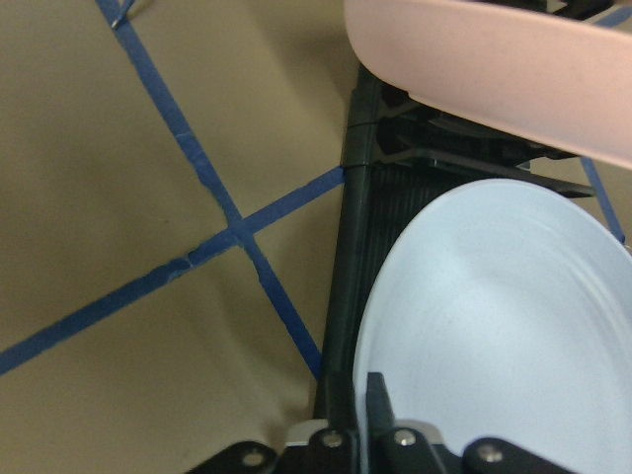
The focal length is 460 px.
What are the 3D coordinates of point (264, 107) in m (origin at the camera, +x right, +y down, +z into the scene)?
(-0.033, -0.076, 0.269)

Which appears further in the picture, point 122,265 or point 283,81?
point 283,81

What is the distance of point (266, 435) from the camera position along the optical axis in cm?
25.1

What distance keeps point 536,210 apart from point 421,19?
0.330ft

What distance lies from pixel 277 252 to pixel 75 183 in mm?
111

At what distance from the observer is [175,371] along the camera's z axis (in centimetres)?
23.6

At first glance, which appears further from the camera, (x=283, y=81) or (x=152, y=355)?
(x=283, y=81)

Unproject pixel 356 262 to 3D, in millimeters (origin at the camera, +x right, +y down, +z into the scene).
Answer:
(21, 15, 265)

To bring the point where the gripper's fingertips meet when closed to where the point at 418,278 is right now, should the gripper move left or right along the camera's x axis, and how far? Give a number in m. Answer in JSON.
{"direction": "right", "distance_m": 0.029}

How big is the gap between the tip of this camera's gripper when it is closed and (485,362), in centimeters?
7.3

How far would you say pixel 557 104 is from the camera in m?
0.18

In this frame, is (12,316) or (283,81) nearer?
(12,316)

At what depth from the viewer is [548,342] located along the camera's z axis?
217 millimetres

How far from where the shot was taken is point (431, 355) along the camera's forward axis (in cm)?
19.2

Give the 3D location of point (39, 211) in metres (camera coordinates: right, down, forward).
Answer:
(-0.138, -0.012, 0.224)

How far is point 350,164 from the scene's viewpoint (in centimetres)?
27.7

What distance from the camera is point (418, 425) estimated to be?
0.414ft

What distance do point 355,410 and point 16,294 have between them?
180 mm

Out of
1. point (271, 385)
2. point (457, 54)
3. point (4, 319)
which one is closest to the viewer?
point (457, 54)

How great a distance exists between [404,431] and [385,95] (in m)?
0.21

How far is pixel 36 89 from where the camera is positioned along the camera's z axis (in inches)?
8.96

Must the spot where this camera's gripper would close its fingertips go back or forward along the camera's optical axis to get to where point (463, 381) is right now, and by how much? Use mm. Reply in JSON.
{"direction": "forward", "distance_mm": 34}

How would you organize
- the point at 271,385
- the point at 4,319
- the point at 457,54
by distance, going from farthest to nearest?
1. the point at 271,385
2. the point at 4,319
3. the point at 457,54

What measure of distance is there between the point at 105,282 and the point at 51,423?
0.229 feet

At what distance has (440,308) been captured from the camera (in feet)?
0.65

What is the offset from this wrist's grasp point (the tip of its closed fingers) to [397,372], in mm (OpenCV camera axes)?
(19, -3, 23)

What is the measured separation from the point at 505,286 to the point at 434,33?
0.12 meters
